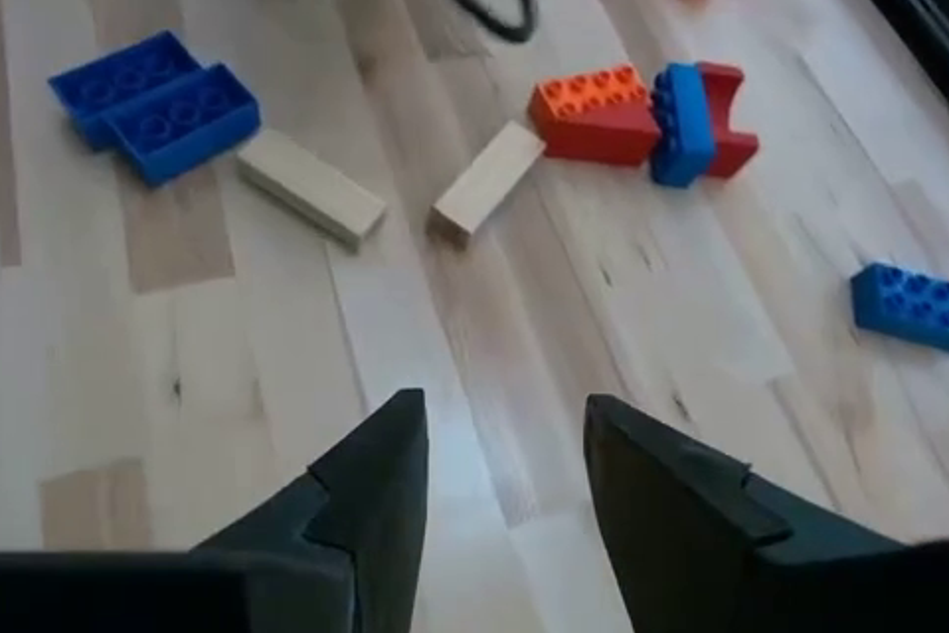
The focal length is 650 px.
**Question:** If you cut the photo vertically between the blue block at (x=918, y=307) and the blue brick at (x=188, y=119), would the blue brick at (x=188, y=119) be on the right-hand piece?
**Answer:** no

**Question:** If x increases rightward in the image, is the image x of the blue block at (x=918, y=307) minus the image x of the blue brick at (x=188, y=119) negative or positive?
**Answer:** positive

